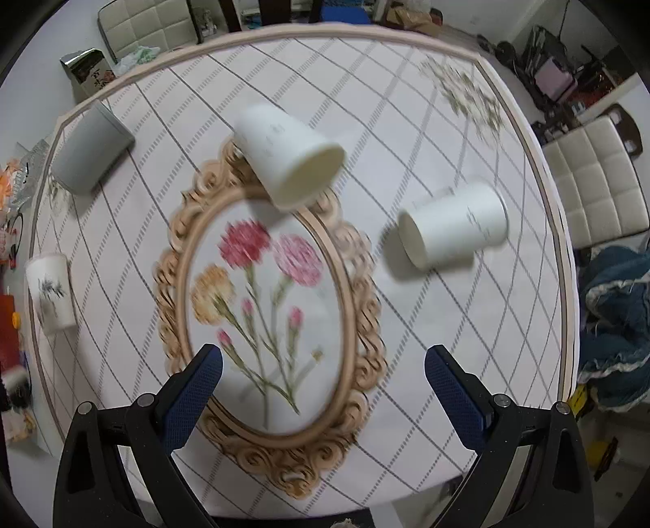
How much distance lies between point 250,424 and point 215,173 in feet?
0.82

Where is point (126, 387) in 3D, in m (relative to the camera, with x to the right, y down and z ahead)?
(-0.219, 0.125, 0.195)

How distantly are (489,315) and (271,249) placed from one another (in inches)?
9.44

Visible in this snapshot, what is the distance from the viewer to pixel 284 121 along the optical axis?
0.559ft

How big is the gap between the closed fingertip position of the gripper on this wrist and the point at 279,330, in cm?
9.4

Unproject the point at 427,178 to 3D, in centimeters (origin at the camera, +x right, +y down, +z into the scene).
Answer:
(11.3, -10.5, 23.9)

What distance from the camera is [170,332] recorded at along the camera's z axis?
0.675 feet

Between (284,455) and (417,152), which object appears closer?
(284,455)

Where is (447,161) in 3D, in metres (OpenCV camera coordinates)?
(0.146, -0.134, 0.244)

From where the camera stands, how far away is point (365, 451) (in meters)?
0.21

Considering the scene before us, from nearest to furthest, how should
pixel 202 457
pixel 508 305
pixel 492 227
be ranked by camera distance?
pixel 492 227, pixel 202 457, pixel 508 305

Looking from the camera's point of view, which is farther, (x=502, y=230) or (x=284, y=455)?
(x=284, y=455)

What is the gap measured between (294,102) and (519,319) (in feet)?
1.22

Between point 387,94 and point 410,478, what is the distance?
469mm

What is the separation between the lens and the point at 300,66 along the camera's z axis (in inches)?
9.59

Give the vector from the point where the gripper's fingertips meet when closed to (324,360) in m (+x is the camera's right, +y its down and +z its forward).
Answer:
(0.000, 0.039, 0.085)

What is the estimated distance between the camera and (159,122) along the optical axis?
0.22 m

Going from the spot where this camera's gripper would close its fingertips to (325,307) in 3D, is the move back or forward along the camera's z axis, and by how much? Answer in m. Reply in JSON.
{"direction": "forward", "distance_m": 0.090}

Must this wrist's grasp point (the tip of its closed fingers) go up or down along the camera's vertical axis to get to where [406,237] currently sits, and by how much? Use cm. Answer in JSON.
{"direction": "up", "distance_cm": 7.0}

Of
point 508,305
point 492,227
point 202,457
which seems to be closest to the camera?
point 492,227

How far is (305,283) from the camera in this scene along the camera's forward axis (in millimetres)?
219

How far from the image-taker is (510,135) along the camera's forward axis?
26.3cm

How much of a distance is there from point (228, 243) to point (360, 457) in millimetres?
252

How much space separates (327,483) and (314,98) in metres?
0.43

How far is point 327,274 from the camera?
0.727 feet

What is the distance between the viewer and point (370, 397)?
21.4cm

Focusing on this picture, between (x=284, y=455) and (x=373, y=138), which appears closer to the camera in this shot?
(x=284, y=455)
